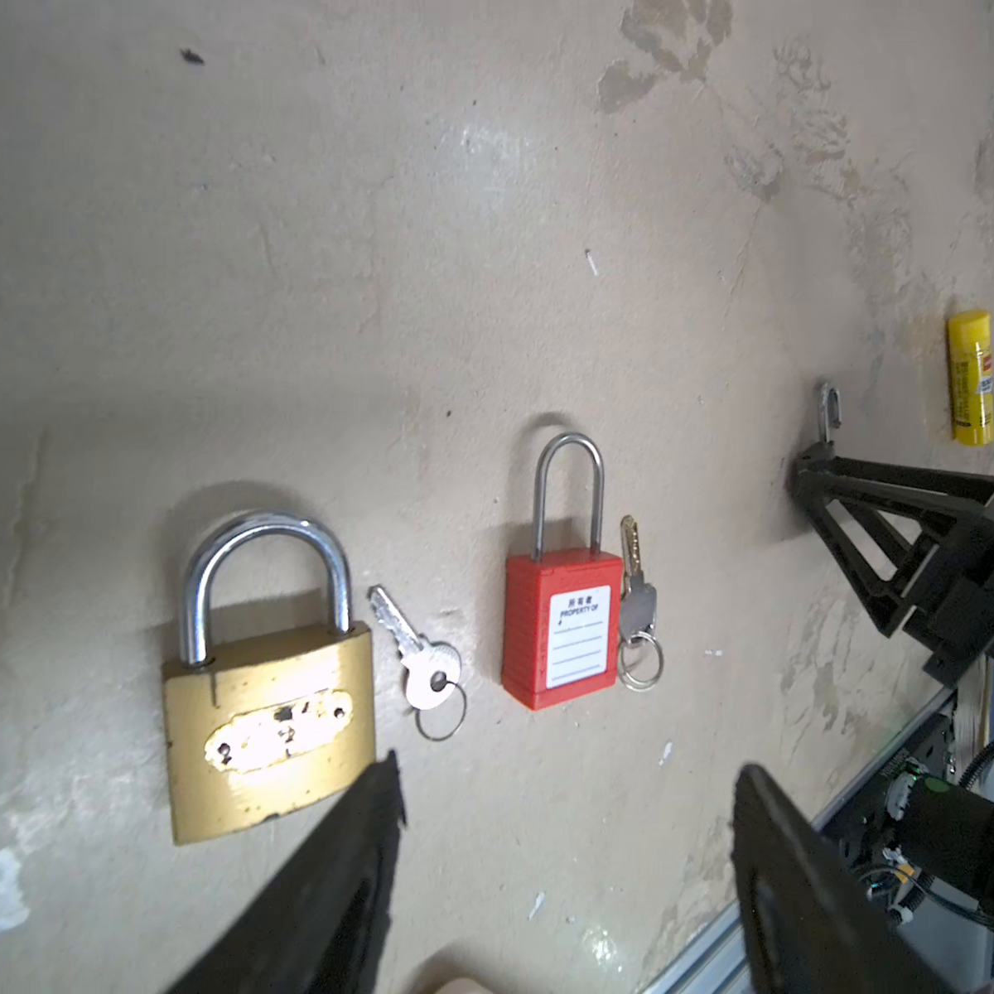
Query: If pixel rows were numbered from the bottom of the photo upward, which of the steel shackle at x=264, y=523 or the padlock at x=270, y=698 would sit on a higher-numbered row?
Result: the steel shackle
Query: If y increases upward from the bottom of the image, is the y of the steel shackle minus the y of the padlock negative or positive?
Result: positive
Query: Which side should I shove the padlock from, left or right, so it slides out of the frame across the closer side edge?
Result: right
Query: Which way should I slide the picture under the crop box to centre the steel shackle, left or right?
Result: right
